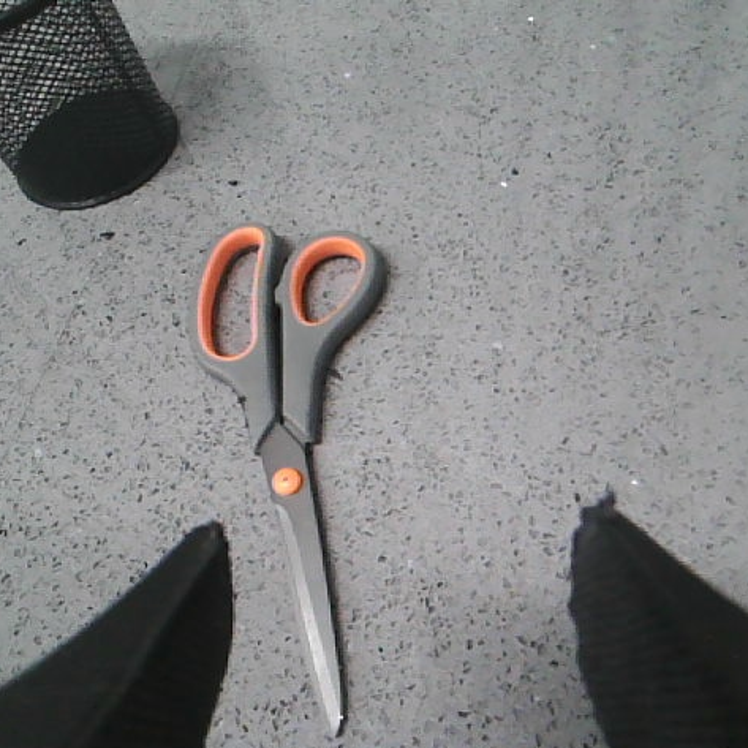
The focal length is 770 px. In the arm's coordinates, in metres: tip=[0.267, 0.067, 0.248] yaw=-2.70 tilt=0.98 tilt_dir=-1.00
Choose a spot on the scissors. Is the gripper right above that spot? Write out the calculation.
Scissors: at (282, 404)
Going straight down, the gripper lands at: (498, 729)
Offset right in the image ≈ -0.068 m
Offset up in the image ≈ 0.111 m
Image right, in the arm's axes = (cos(yaw), sin(yaw)) = (cos(-2.70), sin(-2.70)) = (-0.904, -0.427)
Image up, in the arm's axes = (-sin(yaw), cos(yaw)) = (0.427, -0.904)
Move = offset right × image right + offset up × image up = -0.068 × (-0.904, -0.427) + 0.111 × (0.427, -0.904) = (0.109, -0.071) m
New position = tip + move = (0.267, 0.067) + (0.109, -0.071) = (0.376, -0.004) m
Length of the move = √(0.109² + (-0.071)²) = 0.130 m
Lined up (within 0.02 m)? 0.130 ≥ 0.02, so no
